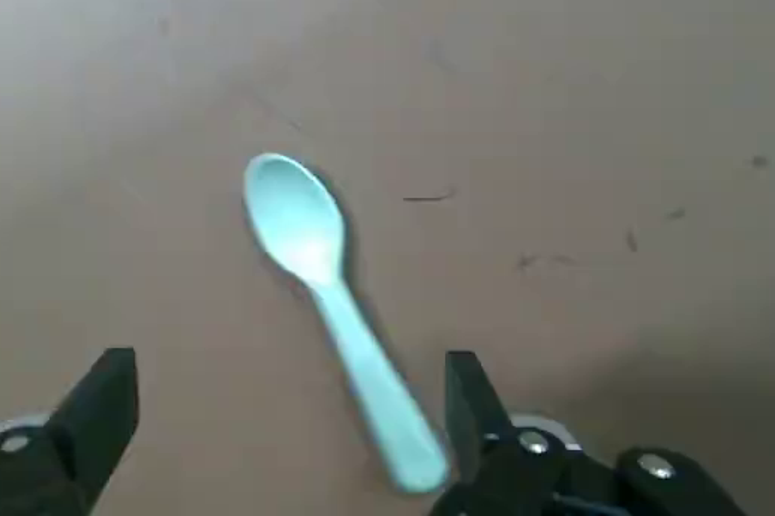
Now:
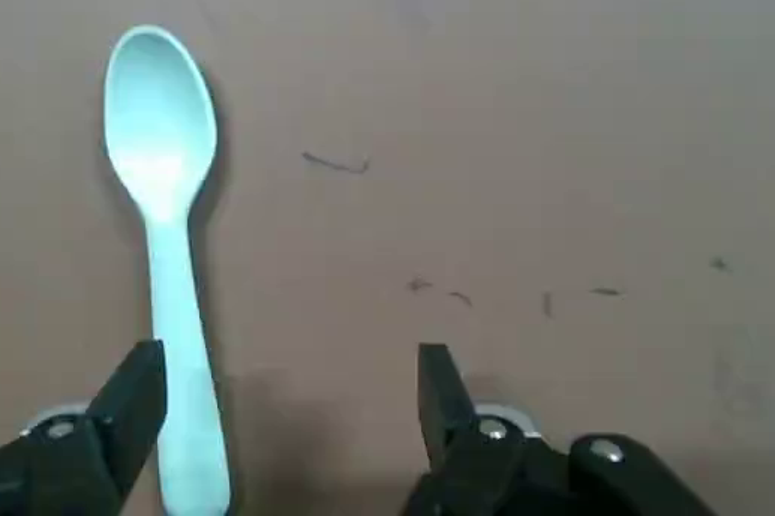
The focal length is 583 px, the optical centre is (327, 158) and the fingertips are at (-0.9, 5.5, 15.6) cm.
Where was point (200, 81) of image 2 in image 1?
[311, 177]
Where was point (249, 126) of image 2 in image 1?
[359, 194]
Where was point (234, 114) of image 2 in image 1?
[345, 190]
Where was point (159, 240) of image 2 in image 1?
[327, 300]
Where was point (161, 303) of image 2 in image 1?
[343, 342]
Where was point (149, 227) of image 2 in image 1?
[316, 293]
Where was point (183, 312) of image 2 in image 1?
[363, 344]
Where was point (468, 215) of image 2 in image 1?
[543, 196]
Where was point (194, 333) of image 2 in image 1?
[375, 354]
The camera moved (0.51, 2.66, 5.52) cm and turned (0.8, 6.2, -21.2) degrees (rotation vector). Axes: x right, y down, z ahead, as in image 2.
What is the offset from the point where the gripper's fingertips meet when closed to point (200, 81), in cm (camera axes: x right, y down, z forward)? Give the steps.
Match in image 1: (311, 177)
Lens distortion: small
Corrected for the turn = (311, 177) rotated by (-0.8, -6.2, 21.2) degrees = (241, 166)
Parallax in y = 166 − 81 = 85 px
Pixels from centre = 166 − 158 = 8 px
Depth = (focal length × move down − pixels from centre × move ahead) ÷ parallax = (583 × 2.66 − 8 × 5.52) ÷ 85 = (1550.78 − 44.16) ÷ 85 = 1506.62 ÷ 85 = 17.7 cm
Right of the camera = (x − centre x) × depth ÷ focal length = (200 − 327) × 17.7 ÷ 583 = -3.9 cm
Down from the camera = (y − centre y) × depth ÷ focal length = (81 − 158) × 17.7 ÷ 583 = -2.3 cm
From the fingertips = (right, down, depth) − fingertips = (-3.9, -2.3, 17.7) − (-0.9, 5.5, 15.6) = (-3.0, -7.8, 2.1) cm
Would the fingertips close on that exact spot? no
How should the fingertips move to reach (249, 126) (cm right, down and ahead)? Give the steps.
Match in image 1: (359, 194)
Lens distortion: small
Corrected for the turn = (359, 194) rotated by (-0.8, -6.2, 21.2) degrees = (281, 200)
Parallax in y = 200 − 126 = 74 px
Pixels from centre = 200 − 158 = 42 px
Depth = (focal length × move down − pixels from centre × move ahead) ÷ parallax = (583 × 2.66 − 42 × 5.52) ÷ 74 = (1550.78 − 231.84) ÷ 74 = 1318.94 ÷ 74 = 17.8 cm
Right of the camera = (x − centre x) × depth ÷ focal length = (249 − 327) × 17.8 ÷ 583 = -2.4 cm
Down from the camera = (y − centre y) × depth ÷ focal length = (126 − 158) × 17.8 ÷ 583 = -1.0 cm
From the fingertips = (right, down, depth) − fingertips = (-2.4, -1.0, 17.8) − (-0.9, 5.5, 15.6) = (-1.5, -6.5, 2.2) cm
Would the fingertips close on that exact spot? no
